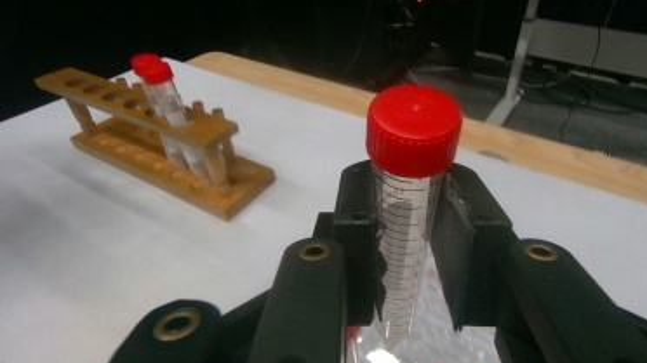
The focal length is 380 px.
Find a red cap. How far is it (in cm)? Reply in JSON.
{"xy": [416, 117], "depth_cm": 6.9}
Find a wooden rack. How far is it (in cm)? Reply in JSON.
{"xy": [120, 141], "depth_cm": 41.3}
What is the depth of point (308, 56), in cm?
169.1
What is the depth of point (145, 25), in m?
1.306
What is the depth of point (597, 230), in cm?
32.8
